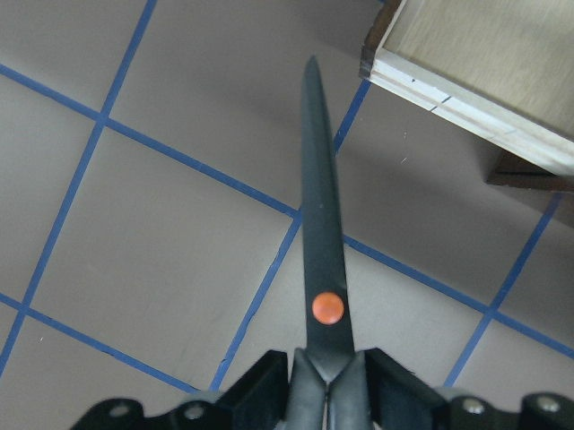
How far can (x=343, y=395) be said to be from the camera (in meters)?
0.138

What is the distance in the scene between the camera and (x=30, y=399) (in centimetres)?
49.7

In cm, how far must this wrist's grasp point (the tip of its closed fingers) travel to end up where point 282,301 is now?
31.5

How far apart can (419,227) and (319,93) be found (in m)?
0.298

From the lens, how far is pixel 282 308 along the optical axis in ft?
1.551

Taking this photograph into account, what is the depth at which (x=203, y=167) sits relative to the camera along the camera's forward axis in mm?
453

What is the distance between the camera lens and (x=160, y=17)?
43.2 cm

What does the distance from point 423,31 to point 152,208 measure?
321 mm

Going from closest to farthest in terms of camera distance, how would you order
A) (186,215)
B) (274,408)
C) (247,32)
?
1. (274,408)
2. (247,32)
3. (186,215)

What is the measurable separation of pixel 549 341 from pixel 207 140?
0.445 m

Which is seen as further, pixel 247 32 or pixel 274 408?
pixel 247 32

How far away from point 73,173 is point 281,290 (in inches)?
10.43

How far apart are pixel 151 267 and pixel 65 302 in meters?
0.111

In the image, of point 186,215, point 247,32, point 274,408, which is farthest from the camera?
point 186,215

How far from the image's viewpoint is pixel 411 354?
1.561 feet

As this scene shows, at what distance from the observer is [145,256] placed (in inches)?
18.44

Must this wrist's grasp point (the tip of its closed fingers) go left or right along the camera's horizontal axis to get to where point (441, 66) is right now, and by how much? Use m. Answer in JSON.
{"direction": "right", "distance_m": 0.105}

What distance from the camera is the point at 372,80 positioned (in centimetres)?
33.1

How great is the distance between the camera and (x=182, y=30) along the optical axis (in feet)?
1.421

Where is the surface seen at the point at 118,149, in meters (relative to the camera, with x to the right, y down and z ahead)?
(-0.188, -0.071, 0.452)

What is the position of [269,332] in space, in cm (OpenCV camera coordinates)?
(-2.4, 13.6, 47.7)

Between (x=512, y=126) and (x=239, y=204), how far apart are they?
0.910 ft

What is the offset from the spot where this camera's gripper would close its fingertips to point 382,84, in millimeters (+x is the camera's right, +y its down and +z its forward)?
(62, -163, 172)

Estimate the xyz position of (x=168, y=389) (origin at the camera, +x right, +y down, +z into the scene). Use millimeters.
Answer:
(-145, 207, 490)

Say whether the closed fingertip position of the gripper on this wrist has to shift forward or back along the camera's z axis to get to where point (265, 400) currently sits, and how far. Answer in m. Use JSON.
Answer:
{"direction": "back", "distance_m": 0.038}

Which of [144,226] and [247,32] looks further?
[144,226]

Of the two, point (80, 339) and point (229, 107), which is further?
point (80, 339)
